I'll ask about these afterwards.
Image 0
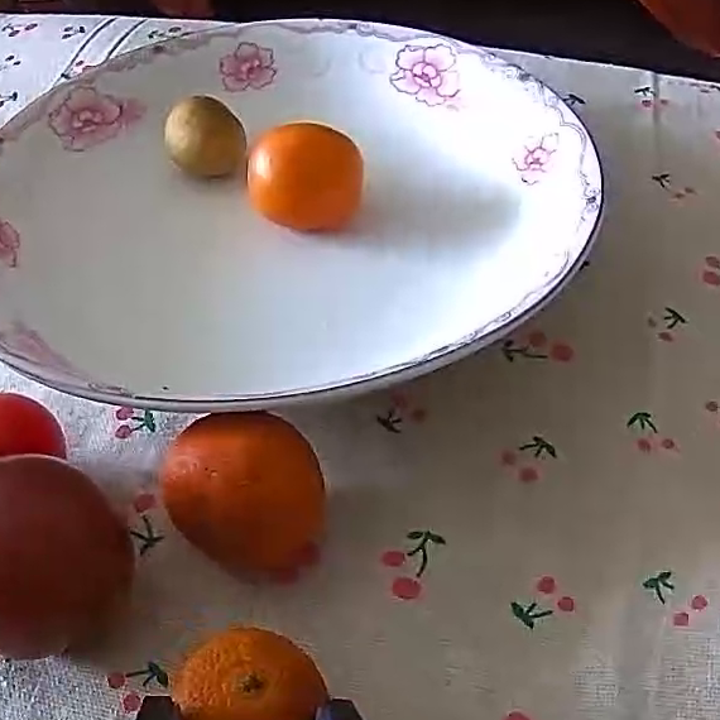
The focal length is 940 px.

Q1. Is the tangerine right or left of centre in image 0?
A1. left

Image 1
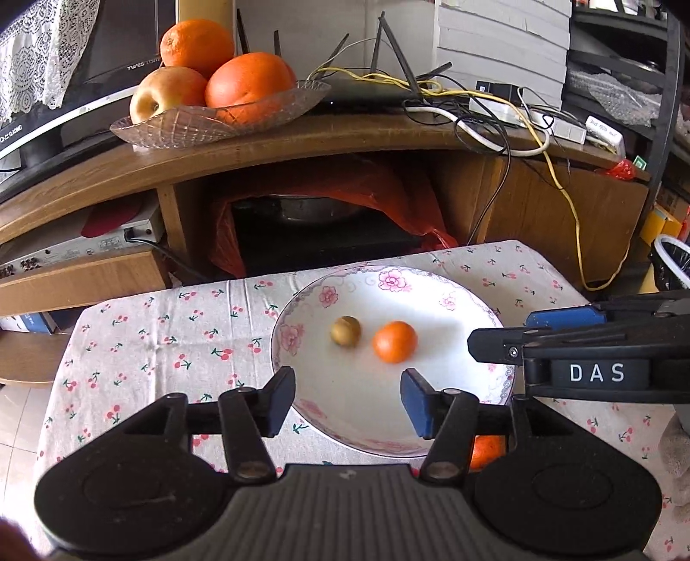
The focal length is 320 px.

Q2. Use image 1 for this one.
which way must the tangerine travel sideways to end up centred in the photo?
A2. right

